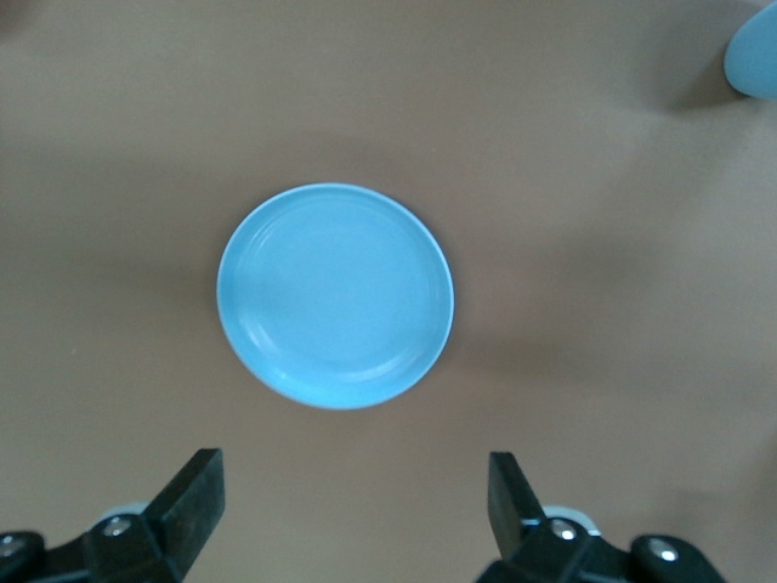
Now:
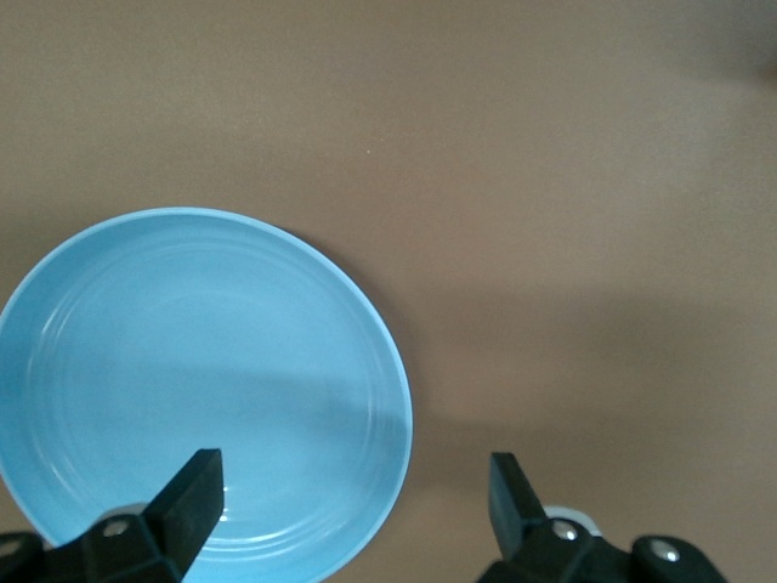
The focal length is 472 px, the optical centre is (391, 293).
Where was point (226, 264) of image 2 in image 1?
[349, 215]
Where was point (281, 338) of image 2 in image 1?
[378, 258]
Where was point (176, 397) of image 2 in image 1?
[316, 291]
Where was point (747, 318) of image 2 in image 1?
[653, 253]
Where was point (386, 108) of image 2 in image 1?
[445, 125]
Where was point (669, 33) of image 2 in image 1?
[615, 83]
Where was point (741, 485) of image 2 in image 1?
[644, 352]
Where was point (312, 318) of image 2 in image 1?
[397, 247]
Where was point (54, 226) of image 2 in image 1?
[248, 190]
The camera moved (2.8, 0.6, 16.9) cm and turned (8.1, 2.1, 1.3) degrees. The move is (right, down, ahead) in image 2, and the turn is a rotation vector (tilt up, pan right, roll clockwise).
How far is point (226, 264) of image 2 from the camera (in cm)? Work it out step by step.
Match in image 1: (349, 215)
Lens distortion: small
Without the rotation = (349, 215) rotated by (-8.1, -2.1, -1.3) degrees = (331, 283)
Shift in x = 331 − 226 = 105 px
Pixels from centre = 331 − 391 = -60 px
Depth = (focal length × move right − pixels from centre × move ahead) ÷ shift = (472 × 2.8 − (-60) × 16.9) ÷ 105 = (1321.6 − (-1014)) ÷ 105 = 2335.6 ÷ 105 = 22.2 cm
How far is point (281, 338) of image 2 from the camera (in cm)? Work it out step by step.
Match in image 1: (378, 258)
Lens distortion: small
Without the rotation = (378, 258) rotated by (-8.1, -2.1, -1.3) degrees = (361, 325)
Shift in x = 361 − 281 = 80 px
Pixels from centre = 361 − 391 = -30 px
Depth = (focal length × move right − pixels from centre × move ahead) ÷ shift = (472 × 2.8 − (-30) × 16.9) ÷ 80 = (1321.6 − (-507)) ÷ 80 = 1828.6 ÷ 80 = 22.9 cm
